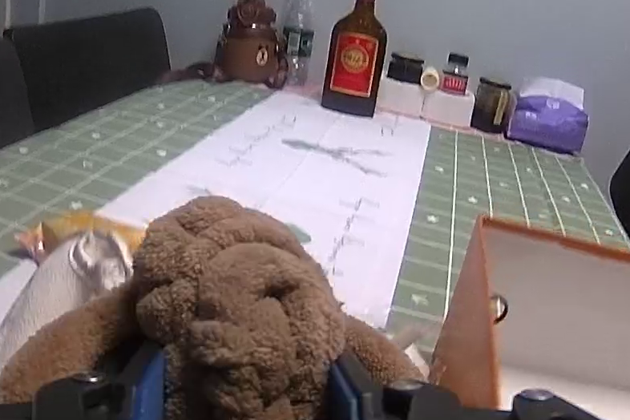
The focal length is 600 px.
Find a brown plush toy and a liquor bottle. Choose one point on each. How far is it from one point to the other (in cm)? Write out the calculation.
Brown plush toy: pixel (247, 318), depth ~ 12.0 cm
Liquor bottle: pixel (358, 43), depth ~ 99.8 cm
Difference across the image ~ 36.7 cm
Depth difference = 99.8 - 12.0 = 87.8 cm
Distance = sqrt(difference across the image**2 + depth difference**2) = sqrt(36.7**2 + 87.8**2) = 95.2 cm
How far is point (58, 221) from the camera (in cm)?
49.5
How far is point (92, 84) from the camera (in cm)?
92.0
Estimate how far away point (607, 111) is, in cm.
103.9
